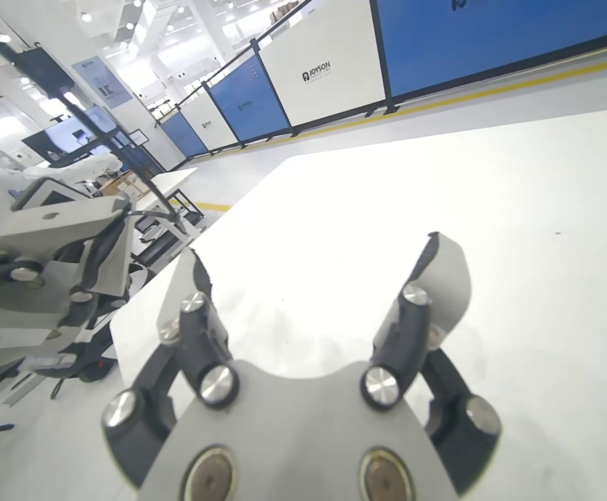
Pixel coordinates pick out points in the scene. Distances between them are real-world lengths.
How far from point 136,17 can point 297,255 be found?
6.223 meters

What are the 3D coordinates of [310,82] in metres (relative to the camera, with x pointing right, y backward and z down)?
(-0.073, -2.355, -1.713)

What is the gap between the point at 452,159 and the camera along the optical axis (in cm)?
32.8

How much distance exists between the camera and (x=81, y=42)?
307.5 cm

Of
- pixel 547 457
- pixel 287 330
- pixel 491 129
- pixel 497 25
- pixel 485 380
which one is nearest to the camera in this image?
pixel 547 457

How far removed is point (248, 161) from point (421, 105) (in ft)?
7.239

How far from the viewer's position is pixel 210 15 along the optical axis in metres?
3.895

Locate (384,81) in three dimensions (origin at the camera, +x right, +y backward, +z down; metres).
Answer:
(0.643, -2.010, -1.465)

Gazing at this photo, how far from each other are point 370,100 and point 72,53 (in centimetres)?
434.1

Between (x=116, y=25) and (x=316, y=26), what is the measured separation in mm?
4147

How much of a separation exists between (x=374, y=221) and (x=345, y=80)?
2.469 m

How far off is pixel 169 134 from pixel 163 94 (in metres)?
0.932

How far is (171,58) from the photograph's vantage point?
13.804 ft

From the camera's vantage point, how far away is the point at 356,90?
2211mm

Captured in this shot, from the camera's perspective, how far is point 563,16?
1310 mm

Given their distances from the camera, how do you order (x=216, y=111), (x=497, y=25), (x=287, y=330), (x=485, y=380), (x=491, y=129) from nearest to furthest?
(x=485, y=380)
(x=287, y=330)
(x=491, y=129)
(x=497, y=25)
(x=216, y=111)

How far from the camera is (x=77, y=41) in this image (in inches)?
119.44

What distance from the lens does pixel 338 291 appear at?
24.9 cm

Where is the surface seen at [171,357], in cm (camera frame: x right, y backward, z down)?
(-5.2, -7.5, 4.4)

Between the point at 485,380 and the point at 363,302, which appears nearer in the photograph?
the point at 485,380

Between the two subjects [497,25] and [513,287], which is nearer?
[513,287]

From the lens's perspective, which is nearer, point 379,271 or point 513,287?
point 513,287

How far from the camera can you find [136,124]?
147.24 inches
